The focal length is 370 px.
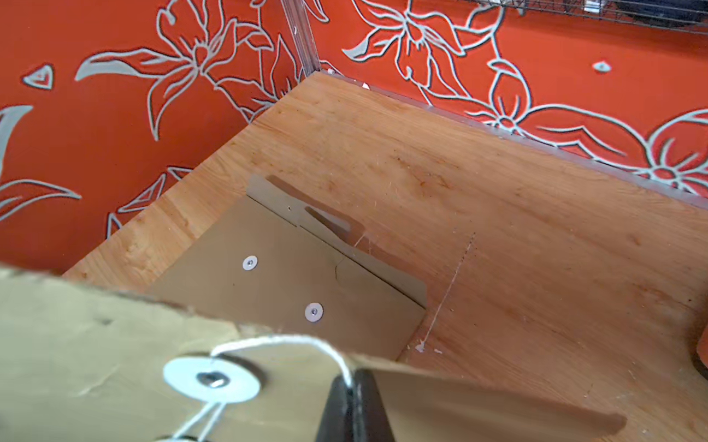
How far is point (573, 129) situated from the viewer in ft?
1.900

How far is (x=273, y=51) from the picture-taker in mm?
832

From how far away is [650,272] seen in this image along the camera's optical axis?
456 millimetres

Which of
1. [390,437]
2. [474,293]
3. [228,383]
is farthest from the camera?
[474,293]

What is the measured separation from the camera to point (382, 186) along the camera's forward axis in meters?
0.624

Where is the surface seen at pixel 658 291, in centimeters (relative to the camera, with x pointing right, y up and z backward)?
(35.8, -7.6, -44.1)

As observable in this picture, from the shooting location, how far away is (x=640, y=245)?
477 mm

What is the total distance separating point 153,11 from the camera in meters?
0.619

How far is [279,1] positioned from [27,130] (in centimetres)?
52.7

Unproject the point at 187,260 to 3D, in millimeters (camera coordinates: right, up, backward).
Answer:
(-275, -57, -613)

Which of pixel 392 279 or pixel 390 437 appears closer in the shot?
pixel 390 437

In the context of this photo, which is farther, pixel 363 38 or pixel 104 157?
pixel 363 38

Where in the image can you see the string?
(287, 339)

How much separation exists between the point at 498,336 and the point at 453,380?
39.3 centimetres

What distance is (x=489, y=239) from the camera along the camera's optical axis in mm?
526

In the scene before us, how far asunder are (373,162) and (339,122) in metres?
0.145

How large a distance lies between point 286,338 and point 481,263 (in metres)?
0.455

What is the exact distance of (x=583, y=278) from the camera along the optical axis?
1.537 feet
